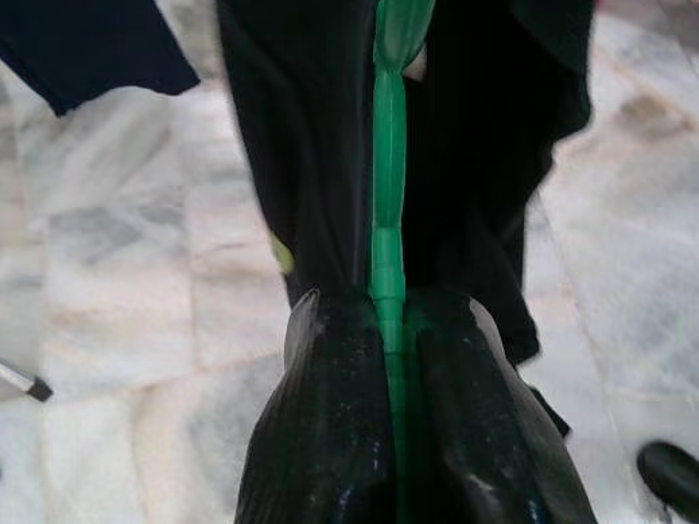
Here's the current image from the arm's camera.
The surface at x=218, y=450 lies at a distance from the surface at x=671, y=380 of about 64.8 centimetres.
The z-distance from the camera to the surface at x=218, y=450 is 78.8 centimetres.
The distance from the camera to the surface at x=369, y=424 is 5.8 centimetres.
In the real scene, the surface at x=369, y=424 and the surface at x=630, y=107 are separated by 104.4 centimetres, point to point.
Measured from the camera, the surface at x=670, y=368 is 75.5 centimetres away.
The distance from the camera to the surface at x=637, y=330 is 78.2 centimetres.
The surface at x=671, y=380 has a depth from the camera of 74.8 centimetres.
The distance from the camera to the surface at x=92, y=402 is 84.1 centimetres.
